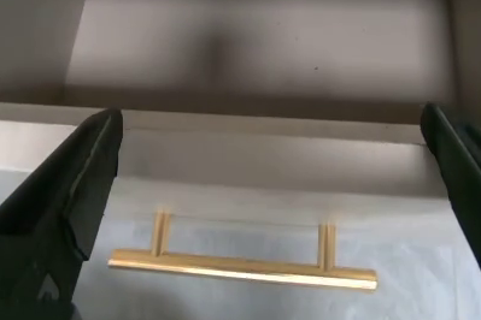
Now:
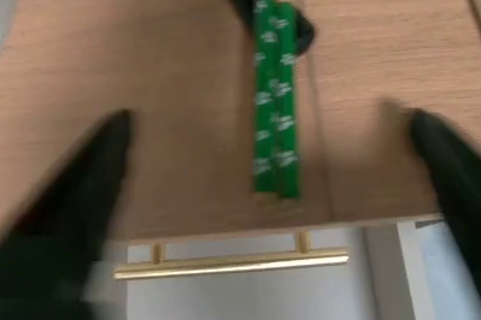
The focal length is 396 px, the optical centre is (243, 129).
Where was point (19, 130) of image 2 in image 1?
out of view
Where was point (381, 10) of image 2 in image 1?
out of view
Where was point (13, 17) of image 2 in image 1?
out of view
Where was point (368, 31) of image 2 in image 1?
out of view
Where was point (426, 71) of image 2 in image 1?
out of view
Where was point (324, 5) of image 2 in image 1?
out of view
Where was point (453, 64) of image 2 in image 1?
out of view
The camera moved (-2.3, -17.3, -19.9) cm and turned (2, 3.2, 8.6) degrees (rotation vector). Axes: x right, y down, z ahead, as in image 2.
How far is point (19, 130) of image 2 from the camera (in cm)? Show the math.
Same point in image 1: out of view, so can't triangulate
Depth ≈ 15.7 cm
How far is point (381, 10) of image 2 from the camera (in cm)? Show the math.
Same point in image 1: out of view, so can't triangulate
Depth ≈ 17.2 cm
